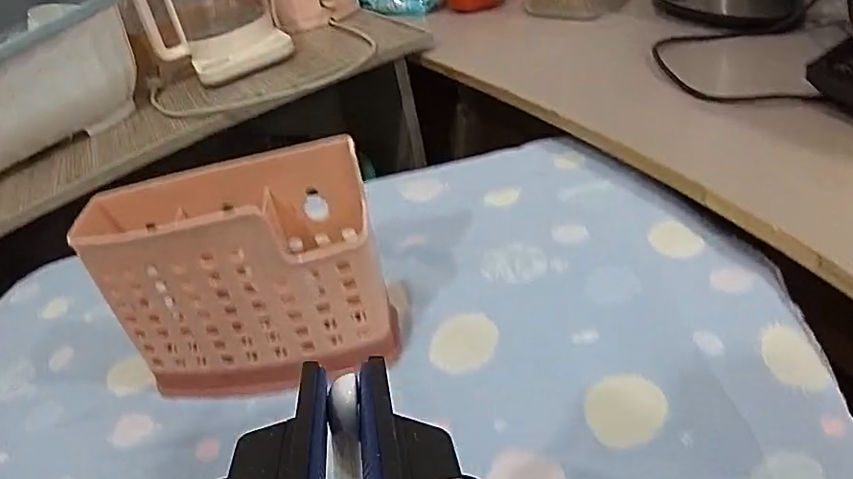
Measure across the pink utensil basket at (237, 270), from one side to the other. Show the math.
Physical size: about 16.0 cm
Edges: (205, 168), (259, 391)
Apparent size = sqrt((259 - 205)^2 + (391 - 168)^2) = 229 px
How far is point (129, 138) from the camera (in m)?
0.729
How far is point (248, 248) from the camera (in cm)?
34.2
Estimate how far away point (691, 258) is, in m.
0.404
